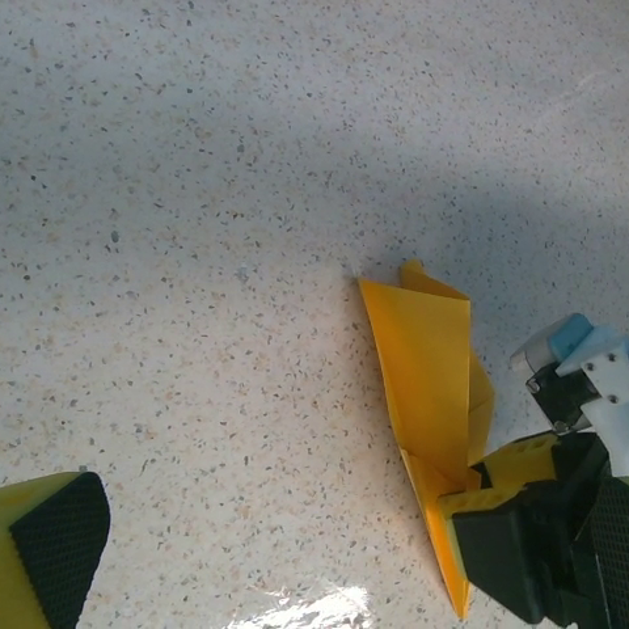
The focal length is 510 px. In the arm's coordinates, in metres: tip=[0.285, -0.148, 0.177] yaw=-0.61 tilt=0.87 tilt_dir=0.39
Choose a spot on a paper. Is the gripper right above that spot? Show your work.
Paper: pixel (439, 392)
Going straight down, the gripper lands at: (154, 457)
Offset right in the image: about 0.139 m
Offset up in the image: about 0.034 m
Image right, in the arm's axes = (cos(yaw), sin(yaw)) = (cos(-0.61), sin(-0.61)) = (0.820, -0.573)
Image up, in the arm's axes = (-sin(yaw), cos(yaw)) = (0.573, 0.820)
Move = offset right * image right + offset up * image up = 0.139 * (0.820, -0.573) + 0.034 * (0.573, 0.820) = (0.133, -0.052) m
New position = tip + move = (0.285, -0.148) + (0.133, -0.052) = (0.418, -0.200) m
Distance to move = sqrt(0.133^2 + (-0.052)^2) = 0.143 m
Lined up (within 0.02 m)? 0.143 >= 0.02, so no
